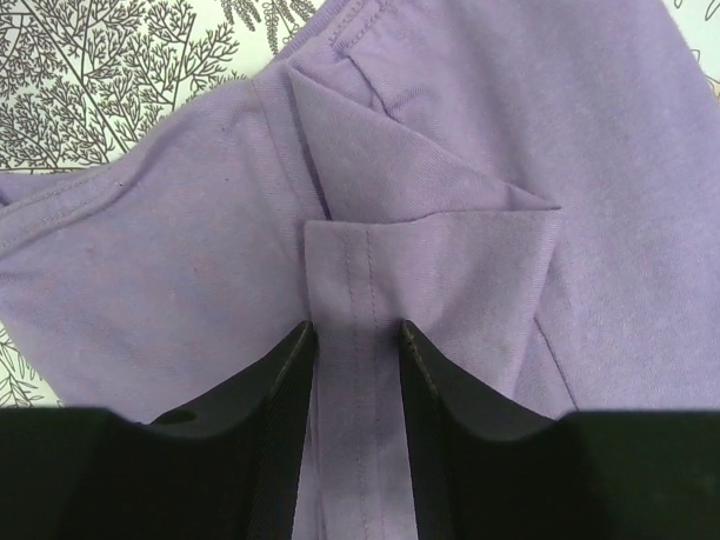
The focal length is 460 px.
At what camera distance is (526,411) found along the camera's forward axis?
0.261 feet

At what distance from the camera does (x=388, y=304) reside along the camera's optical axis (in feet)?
0.476

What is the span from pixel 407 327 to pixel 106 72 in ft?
0.423

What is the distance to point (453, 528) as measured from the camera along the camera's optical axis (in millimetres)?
67

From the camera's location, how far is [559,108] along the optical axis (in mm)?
133

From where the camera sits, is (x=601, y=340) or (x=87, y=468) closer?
(x=87, y=468)

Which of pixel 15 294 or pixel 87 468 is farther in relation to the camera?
pixel 15 294

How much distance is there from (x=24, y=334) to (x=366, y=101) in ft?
0.452

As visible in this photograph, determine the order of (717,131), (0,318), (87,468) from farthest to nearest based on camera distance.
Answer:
(0,318) > (717,131) > (87,468)

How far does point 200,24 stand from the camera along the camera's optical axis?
14.9cm

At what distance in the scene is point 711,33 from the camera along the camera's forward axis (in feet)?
0.471

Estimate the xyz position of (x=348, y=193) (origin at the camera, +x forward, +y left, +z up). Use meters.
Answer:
(0.140, 0.003, 0.023)

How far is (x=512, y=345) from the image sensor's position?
142mm

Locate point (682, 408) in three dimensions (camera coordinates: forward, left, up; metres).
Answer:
(0.142, -0.100, -0.043)

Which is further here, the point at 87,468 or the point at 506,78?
the point at 506,78

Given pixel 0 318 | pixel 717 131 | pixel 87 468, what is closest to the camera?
pixel 87 468

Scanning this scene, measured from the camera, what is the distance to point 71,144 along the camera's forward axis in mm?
154

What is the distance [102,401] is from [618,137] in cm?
18.5

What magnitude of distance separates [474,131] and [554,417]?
0.094 metres

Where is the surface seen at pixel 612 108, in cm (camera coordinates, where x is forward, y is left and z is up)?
(13.0, -7.1, 4.6)

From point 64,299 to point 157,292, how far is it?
0.032 metres

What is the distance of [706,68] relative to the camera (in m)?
0.145

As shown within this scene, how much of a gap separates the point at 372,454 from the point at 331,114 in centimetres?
10.8
